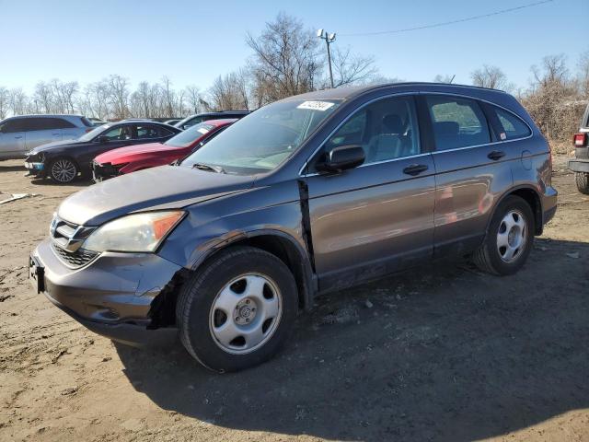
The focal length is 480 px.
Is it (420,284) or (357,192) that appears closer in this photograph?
(357,192)

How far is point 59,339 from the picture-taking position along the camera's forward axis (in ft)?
12.1

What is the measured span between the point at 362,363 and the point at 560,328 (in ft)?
5.36

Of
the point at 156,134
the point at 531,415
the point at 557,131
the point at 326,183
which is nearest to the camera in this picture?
the point at 531,415

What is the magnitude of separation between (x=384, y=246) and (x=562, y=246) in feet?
10.3

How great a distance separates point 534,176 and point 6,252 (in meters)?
6.21

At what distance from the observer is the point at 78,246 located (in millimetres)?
2900

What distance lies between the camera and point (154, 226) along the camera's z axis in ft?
9.22

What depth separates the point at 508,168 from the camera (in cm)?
442

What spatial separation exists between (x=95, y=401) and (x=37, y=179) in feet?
40.9

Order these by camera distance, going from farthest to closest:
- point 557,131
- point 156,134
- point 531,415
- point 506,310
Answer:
1. point 557,131
2. point 156,134
3. point 506,310
4. point 531,415

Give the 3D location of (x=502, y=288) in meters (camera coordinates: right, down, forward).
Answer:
(1.91, 0.62, 4.38)

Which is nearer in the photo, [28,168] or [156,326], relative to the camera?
[156,326]

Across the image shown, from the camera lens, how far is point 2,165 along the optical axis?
19078 millimetres

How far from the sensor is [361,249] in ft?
11.6

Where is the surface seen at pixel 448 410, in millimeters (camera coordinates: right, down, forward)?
(866, 1062, 2680)

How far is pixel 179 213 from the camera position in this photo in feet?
9.37

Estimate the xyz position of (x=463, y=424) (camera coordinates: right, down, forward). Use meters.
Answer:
(0.90, 1.09, 2.55)

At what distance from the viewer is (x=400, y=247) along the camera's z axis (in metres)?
3.77

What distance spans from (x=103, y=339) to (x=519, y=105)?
442 centimetres

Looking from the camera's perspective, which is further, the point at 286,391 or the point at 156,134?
the point at 156,134

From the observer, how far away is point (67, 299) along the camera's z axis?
9.21 ft

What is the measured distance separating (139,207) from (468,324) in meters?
2.58
